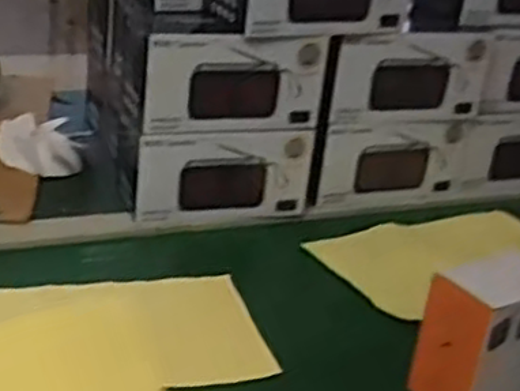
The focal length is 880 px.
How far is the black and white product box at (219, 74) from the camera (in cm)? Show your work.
Edges: (112, 72), (321, 96)
Actual size ≈ 22.6 cm
Size in pixels = √((321 − 112)² + (96 − 72)²) = 210 px
Distance from the camera = focal length × actual size ÷ size in pixels = 880 × 22.6 ÷ 210 = 94.7 cm
